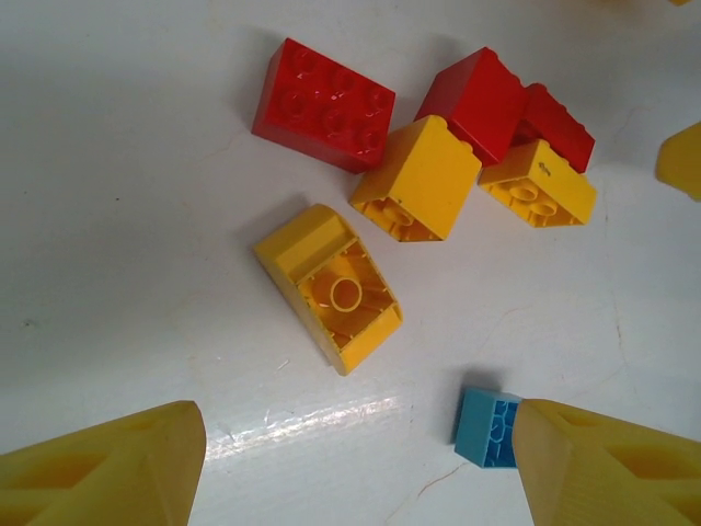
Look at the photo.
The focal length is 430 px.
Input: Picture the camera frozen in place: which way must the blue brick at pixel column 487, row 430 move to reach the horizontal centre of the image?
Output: Left.
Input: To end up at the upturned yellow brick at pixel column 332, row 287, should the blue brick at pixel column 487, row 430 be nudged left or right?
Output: Left.
